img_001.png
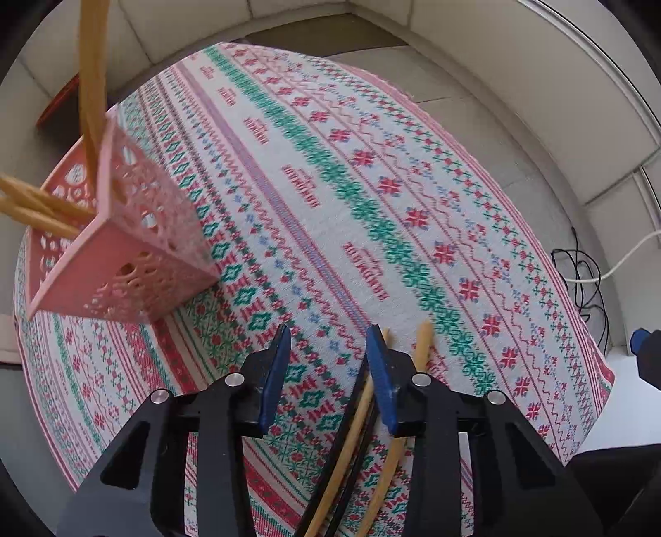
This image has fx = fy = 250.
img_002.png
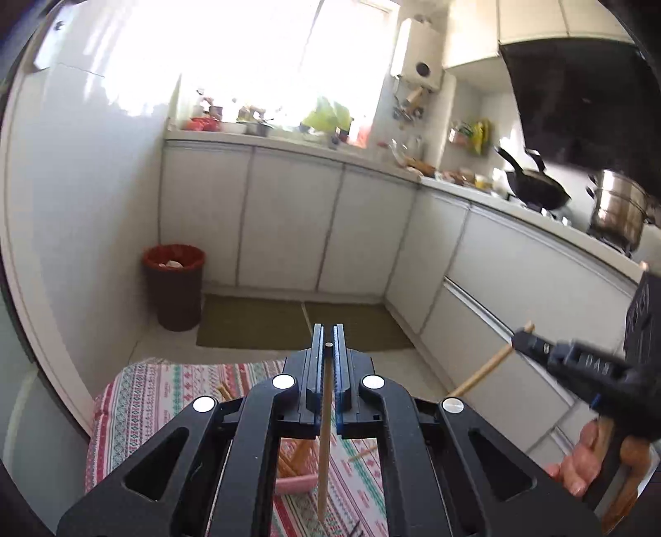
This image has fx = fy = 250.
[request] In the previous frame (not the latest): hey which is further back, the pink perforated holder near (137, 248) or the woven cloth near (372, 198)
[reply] That's the woven cloth.
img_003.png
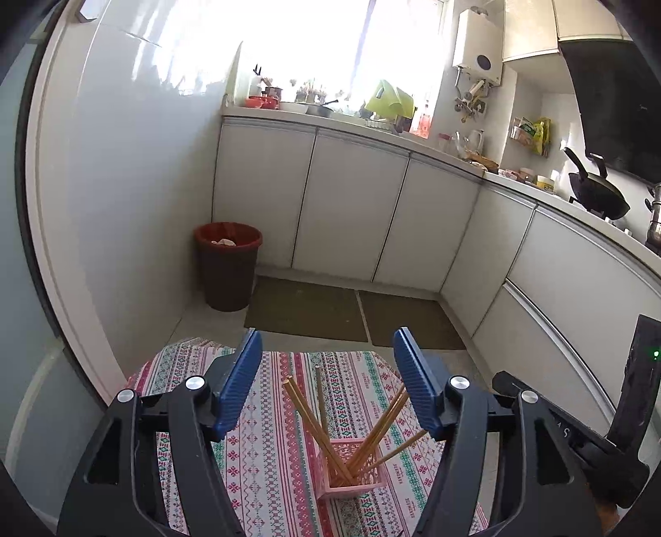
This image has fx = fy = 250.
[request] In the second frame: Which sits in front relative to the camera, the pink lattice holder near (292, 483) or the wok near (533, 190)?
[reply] Going with the pink lattice holder.
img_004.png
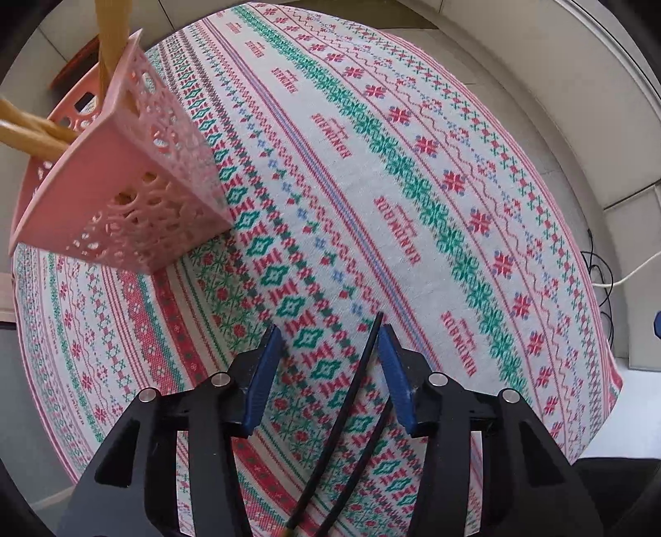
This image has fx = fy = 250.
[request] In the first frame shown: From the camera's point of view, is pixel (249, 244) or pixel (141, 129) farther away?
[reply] Pixel (141, 129).
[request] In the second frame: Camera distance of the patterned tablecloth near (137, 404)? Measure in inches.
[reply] Depth: 13.4 inches.
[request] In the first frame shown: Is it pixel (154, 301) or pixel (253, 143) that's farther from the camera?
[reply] The farther one is pixel (253, 143).
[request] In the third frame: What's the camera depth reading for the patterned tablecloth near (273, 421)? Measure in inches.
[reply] Estimated at 14.9 inches.
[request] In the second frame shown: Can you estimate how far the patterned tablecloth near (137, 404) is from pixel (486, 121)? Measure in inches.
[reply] Best guess: 82.7 inches.
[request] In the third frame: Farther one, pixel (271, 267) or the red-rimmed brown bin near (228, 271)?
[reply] Pixel (271, 267) is the more distant one.
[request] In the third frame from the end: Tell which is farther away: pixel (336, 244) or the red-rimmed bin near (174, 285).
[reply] Pixel (336, 244), it's more distant.
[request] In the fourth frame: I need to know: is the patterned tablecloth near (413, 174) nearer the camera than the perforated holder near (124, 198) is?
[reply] no
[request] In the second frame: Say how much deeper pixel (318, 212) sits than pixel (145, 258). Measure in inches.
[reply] Approximately 14.1 inches.
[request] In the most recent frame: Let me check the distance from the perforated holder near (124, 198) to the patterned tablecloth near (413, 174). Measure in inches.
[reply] Best guess: 5.7 inches.
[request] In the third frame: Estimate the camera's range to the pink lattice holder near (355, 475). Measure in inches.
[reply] Roughly 10.6 inches from the viewpoint.
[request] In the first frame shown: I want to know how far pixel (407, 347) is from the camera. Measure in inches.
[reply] 5.5 inches, roughly.
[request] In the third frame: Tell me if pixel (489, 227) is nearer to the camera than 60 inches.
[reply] yes
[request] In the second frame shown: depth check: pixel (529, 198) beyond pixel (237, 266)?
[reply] no
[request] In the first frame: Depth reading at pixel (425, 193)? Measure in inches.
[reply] Depth: 6.4 inches.
